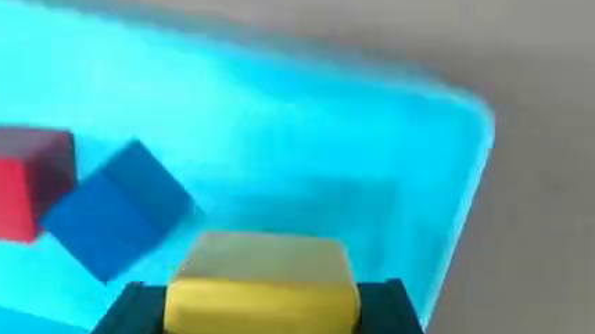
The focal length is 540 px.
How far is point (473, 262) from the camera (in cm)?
31.1
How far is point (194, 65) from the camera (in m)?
0.293
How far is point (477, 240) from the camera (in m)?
0.307
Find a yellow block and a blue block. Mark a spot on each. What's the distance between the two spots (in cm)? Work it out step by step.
Yellow block: pixel (262, 306), depth ≈ 12.3 cm
Blue block: pixel (126, 205), depth ≈ 27.1 cm
Difference across the image ≈ 7.9 cm
Depth difference = 27.1 − 12.3 = 14.8 cm
Straight-line distance = √(difference across the image² + depth difference²) = √(7.9² + 14.8²) = 16.8 cm
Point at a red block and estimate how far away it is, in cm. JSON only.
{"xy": [4, 178], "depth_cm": 26.8}
